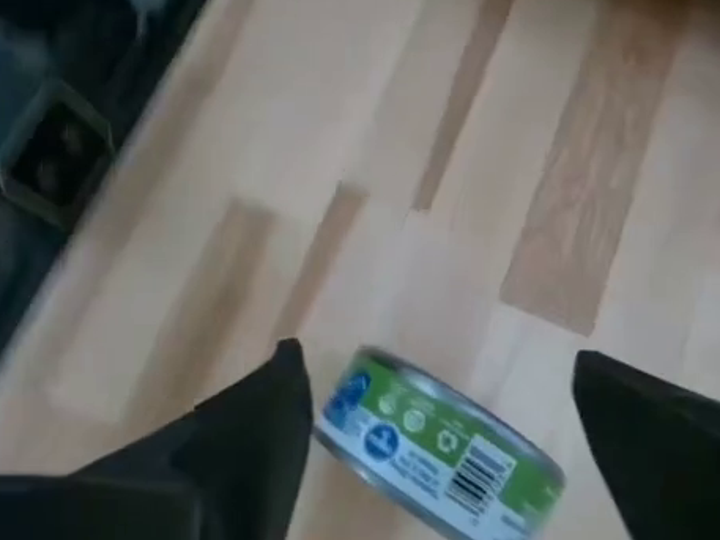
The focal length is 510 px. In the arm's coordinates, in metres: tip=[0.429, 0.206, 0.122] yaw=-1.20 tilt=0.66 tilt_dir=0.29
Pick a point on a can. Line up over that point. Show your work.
Can: at (429, 446)
Going straight down, the gripper lands at: (437, 384)
Gap right in the image ≈ -0.003 m
Gap up in the image ≈ -0.016 m
Image right, in the arm's axes = (cos(yaw), sin(yaw)) = (cos(-1.20), sin(-1.20)) = (0.362, -0.932)
Image up, in the arm's axes = (-sin(yaw), cos(yaw)) = (0.932, 0.362)
Move = gap right * image right + gap up * image up = -0.003 * (0.362, -0.932) + (-0.016) * (0.932, 0.362) = (-0.016, -0.003) m
New position = tip + move = (0.429, 0.206) + (-0.016, -0.003) = (0.413, 0.203) m
Length of the move = sqrt((-0.016)^2 + (-0.003)^2) = 0.016 m
Lined up already (within 0.02 m)? 0.016 < 0.02, so yes
